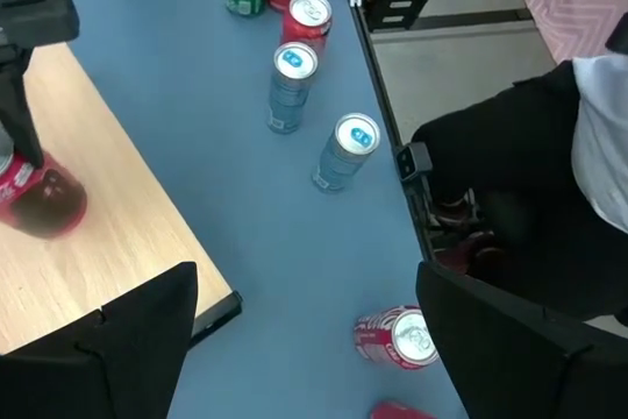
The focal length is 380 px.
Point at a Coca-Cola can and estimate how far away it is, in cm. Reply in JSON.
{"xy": [392, 335], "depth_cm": 37.6}
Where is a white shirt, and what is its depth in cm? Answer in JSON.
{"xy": [607, 146], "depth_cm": 62.0}
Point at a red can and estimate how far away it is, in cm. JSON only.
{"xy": [307, 16], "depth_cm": 48.5}
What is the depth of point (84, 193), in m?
0.36
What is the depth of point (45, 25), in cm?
22.1
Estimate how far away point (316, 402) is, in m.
0.49
